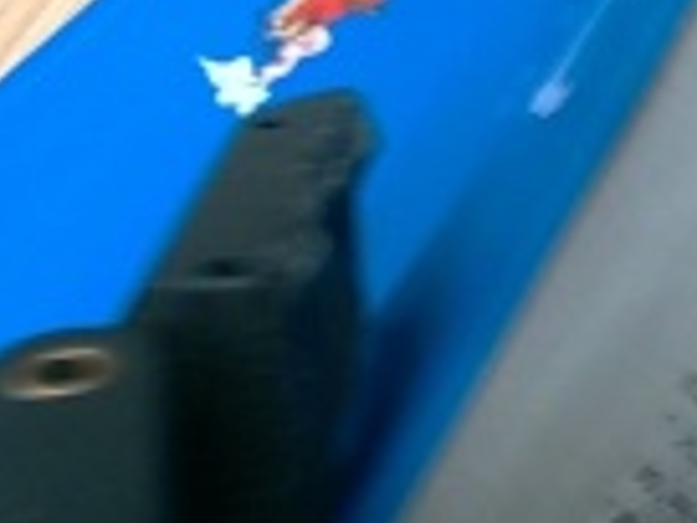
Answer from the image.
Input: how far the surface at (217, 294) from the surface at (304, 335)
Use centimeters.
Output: 0.8 centimetres.
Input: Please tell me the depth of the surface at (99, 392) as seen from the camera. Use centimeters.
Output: 7.3 centimetres.
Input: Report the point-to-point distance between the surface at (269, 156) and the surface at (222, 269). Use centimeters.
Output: 2.0 centimetres.
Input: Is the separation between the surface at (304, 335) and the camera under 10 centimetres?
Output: Yes.
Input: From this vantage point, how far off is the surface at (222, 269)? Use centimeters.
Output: 8.1 centimetres.
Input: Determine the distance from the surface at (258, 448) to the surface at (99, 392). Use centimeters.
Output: 1.3 centimetres.
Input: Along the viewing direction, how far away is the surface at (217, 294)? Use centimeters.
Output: 7.8 centimetres.
